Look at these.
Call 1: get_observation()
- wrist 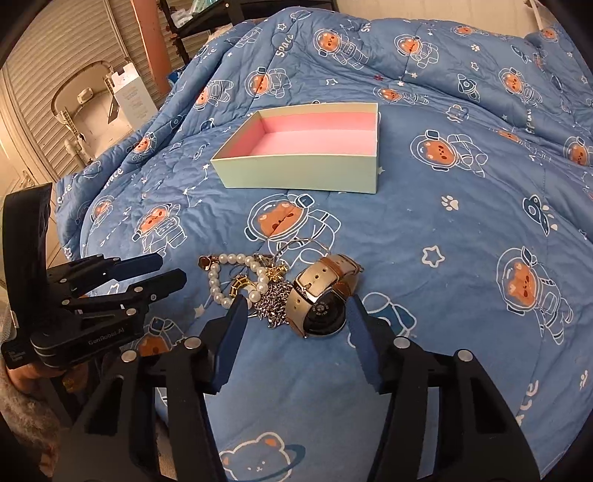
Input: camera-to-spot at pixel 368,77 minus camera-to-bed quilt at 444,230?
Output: 227 millimetres
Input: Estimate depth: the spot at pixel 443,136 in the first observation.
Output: 247 millimetres
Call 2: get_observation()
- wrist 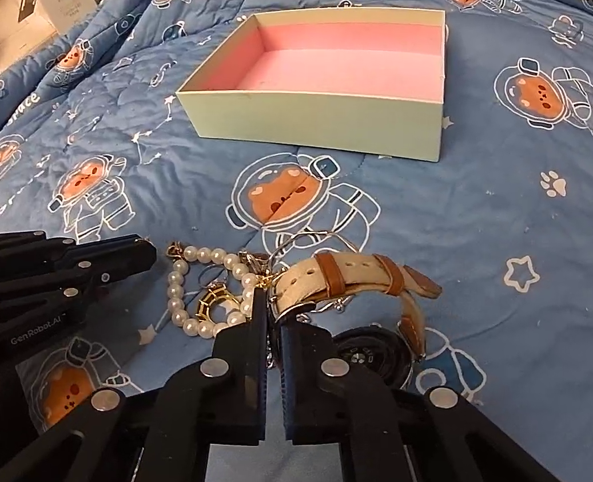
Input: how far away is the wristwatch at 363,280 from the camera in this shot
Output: 105 millimetres
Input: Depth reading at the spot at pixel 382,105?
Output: 195 millimetres
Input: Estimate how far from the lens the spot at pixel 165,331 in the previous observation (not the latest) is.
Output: 171 millimetres
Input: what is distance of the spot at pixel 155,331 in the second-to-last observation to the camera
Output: 172 millimetres
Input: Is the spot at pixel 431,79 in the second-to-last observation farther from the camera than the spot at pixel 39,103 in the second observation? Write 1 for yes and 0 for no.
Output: 0
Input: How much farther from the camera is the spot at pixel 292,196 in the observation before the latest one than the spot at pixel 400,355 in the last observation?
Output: 127 millimetres
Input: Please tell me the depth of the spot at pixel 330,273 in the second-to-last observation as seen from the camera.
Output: 124 millimetres
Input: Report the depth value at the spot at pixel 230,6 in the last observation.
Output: 426 millimetres
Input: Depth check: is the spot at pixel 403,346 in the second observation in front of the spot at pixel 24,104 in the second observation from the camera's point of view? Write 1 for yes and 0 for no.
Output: 1
